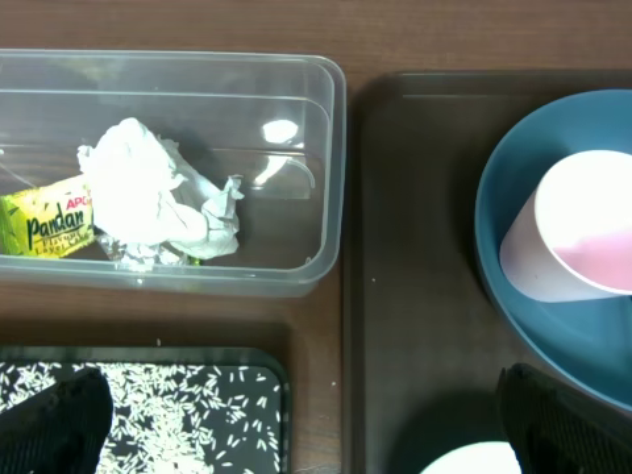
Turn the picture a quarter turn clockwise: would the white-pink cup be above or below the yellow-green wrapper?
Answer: Below
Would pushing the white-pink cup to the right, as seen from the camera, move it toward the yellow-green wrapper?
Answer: No
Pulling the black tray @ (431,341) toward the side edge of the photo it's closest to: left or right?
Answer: Right
